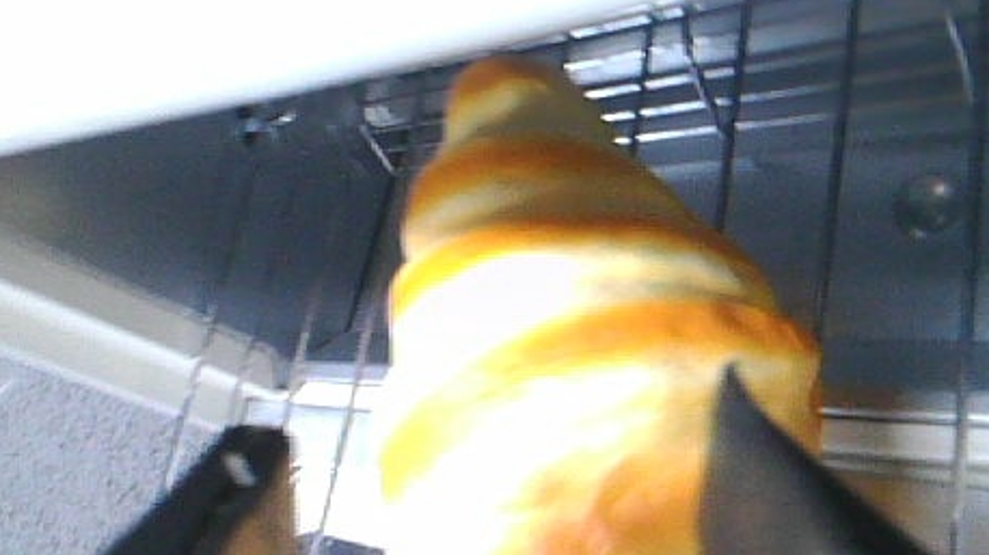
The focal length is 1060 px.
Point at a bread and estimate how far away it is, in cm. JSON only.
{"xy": [571, 314], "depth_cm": 15.6}
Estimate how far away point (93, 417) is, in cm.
45.2
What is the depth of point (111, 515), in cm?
41.5
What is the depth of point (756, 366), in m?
0.152
